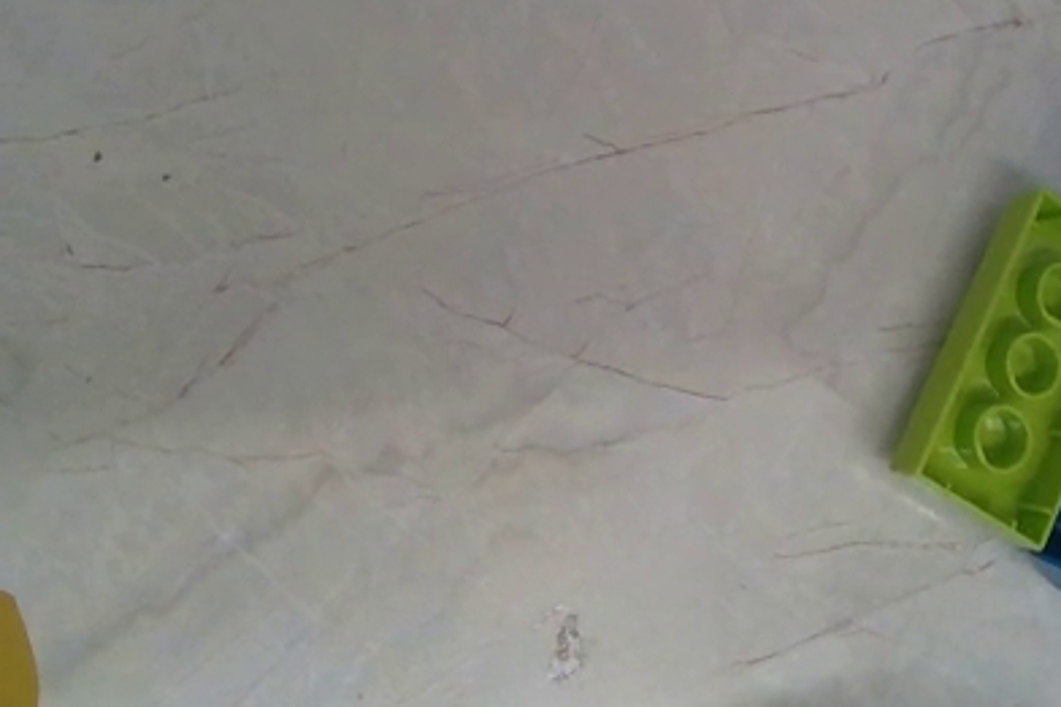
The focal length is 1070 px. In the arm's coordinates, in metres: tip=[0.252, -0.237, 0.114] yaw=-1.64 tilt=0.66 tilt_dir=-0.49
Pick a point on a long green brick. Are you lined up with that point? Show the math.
Long green brick: at (1027, 367)
Spot straight below the gripper: (391, 523)
Error right in the picture: about 0.125 m
Error up in the picture: about 0.026 m
Picture right, in the arm's axes = (cos(yaw), sin(yaw)) = (cos(-1.64), sin(-1.64)) = (-0.069, -0.998)
Picture up, in the arm's axes = (-sin(yaw), cos(yaw)) = (0.998, -0.069)
Move = error right * picture right + error up * picture up = 0.125 * (-0.069, -0.998) + 0.026 * (0.998, -0.069) = (0.017, -0.127) m
New position = tip + move = (0.252, -0.237) + (0.017, -0.127) = (0.269, -0.364) m
Distance to move = sqrt(0.017^2 + (-0.127)^2) = 0.128 m
Lined up (within 0.02 m)? 0.128 >= 0.02, so no
